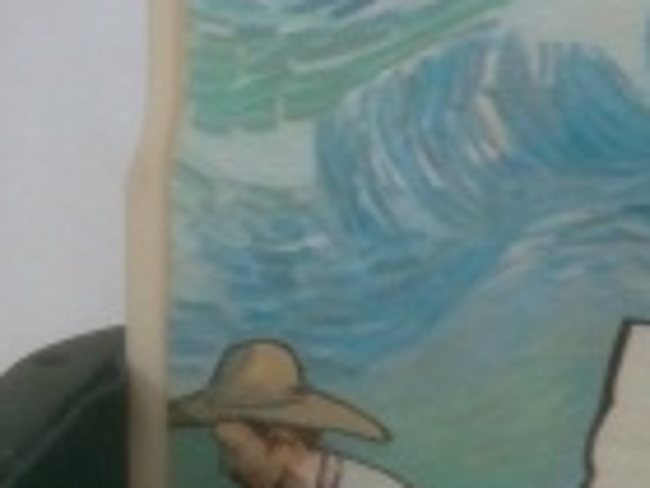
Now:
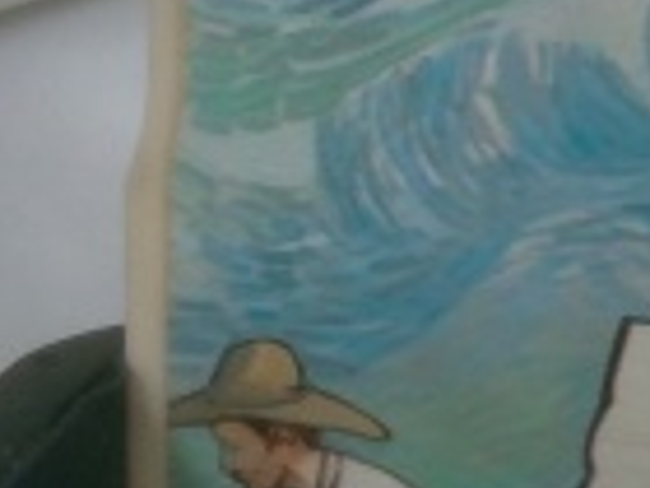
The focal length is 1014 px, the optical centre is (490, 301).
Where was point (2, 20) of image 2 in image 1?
out of view
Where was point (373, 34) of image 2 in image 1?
moved
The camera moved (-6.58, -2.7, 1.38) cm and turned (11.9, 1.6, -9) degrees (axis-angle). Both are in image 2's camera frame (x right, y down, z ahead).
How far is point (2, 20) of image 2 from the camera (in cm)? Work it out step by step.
In image 1: out of view, so can't triangulate
Depth ≈ 28.4 cm
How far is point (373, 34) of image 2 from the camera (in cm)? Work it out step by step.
In image 1: it moved, so can't triangulate
Depth ≈ 7.3 cm
